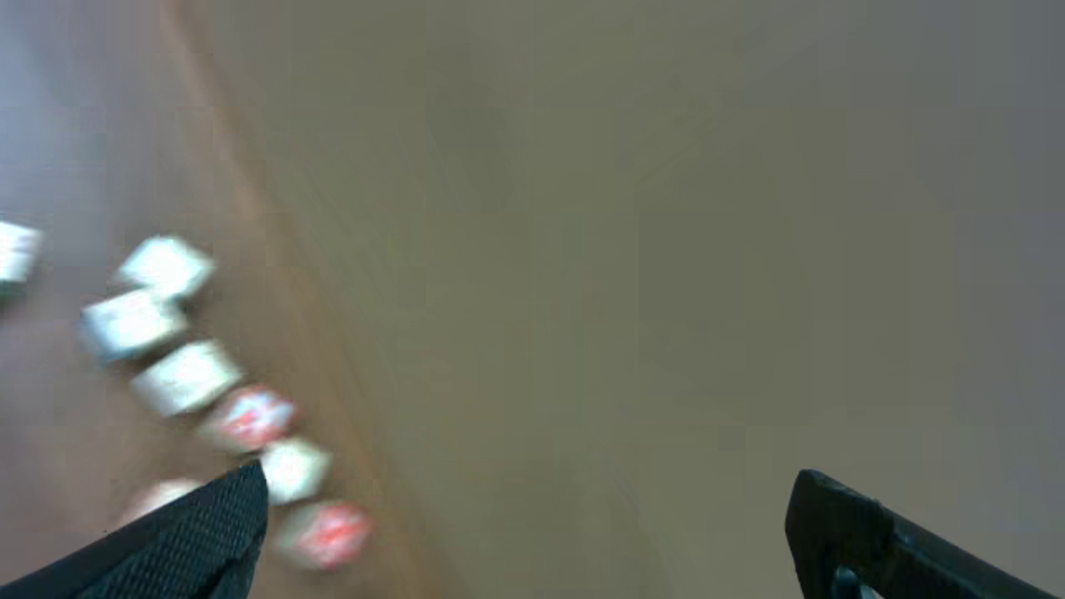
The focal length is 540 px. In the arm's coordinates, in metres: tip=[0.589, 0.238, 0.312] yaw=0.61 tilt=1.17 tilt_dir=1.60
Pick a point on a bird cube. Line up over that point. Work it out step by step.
Bird cube: pixel (193, 375)
Going straight down, the gripper lands at: (30, 534)
Error right in the image ≈ 0.042 m
Error up in the image ≈ 0.088 m
Image right, in the arm's axes = (cos(yaw), sin(yaw)) = (cos(0.61), sin(0.61)) = (0.820, 0.573)
Image up, in the arm's axes = (-sin(yaw), cos(yaw)) = (-0.573, 0.820)
Move = error right × image right + error up × image up = 0.042 × (0.820, 0.573) + 0.088 × (-0.573, 0.820) = (-0.016, 0.096) m
New position = tip + move = (0.589, 0.238) + (-0.016, 0.096) = (0.573, 0.334) m
Length of the move = √((-0.016)² + 0.096²) = 0.097 m
Lined up before moving (within 0.02 m)? 0.097 ≥ 0.02, so no
